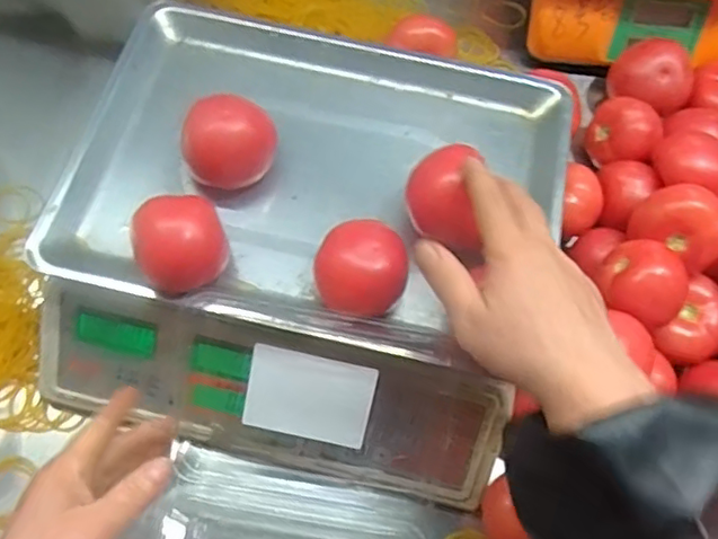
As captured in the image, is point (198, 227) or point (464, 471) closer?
point (198, 227)

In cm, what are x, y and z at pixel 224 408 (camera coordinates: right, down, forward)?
(-9.4, 9.8, 46.6)

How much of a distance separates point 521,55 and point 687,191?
24.7cm

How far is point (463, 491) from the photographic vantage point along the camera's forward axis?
46.1 centimetres

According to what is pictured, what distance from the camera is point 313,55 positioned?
518 millimetres

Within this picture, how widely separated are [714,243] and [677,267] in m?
0.038

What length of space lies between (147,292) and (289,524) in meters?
0.189

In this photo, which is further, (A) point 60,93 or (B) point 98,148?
(A) point 60,93

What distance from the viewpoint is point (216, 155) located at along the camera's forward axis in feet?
1.403

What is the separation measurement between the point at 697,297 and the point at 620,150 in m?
0.140

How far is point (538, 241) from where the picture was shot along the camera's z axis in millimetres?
357

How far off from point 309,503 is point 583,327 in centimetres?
24.5

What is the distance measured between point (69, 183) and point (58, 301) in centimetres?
8.1

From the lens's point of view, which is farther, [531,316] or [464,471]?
[464,471]

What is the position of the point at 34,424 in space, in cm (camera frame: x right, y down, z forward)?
(-24.0, 11.5, 49.1)

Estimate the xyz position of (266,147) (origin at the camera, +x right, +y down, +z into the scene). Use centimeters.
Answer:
(-6.3, -8.4, 45.4)

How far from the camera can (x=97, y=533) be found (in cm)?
35.9

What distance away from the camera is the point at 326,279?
410 millimetres

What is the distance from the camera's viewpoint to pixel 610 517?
0.279m

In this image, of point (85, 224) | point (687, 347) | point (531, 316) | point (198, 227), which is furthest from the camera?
point (687, 347)

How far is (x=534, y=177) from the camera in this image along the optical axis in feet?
1.553

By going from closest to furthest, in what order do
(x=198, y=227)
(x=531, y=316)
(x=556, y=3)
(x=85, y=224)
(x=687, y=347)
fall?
(x=531, y=316) → (x=198, y=227) → (x=85, y=224) → (x=687, y=347) → (x=556, y=3)

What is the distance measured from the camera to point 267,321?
1.348 ft
